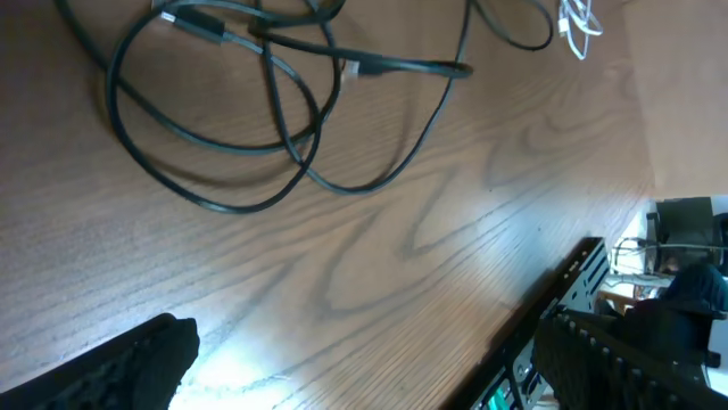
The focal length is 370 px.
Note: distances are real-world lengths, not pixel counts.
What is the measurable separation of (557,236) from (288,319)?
408mm

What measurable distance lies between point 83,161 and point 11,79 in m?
0.04

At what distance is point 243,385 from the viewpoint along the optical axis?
9.19 inches

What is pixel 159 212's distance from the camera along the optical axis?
0.21 m

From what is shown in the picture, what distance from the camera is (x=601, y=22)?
63.9 centimetres

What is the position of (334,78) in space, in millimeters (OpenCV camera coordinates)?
(-25, -99, 286)

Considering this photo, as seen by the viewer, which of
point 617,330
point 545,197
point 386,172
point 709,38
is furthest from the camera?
point 709,38

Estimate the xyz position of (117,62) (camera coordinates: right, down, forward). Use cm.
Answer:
(-13.3, -7.7, 19.6)

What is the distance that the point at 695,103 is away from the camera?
68.8 cm

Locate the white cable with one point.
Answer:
(575,29)

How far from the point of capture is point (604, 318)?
399 mm

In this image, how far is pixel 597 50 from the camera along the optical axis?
0.62m

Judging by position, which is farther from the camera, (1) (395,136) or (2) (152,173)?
(1) (395,136)

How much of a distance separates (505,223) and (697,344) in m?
0.19

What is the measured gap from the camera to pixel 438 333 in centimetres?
34.9

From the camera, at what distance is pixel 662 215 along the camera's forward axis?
3624 mm

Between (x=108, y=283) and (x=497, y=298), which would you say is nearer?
(x=108, y=283)

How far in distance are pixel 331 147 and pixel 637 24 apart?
0.75 meters
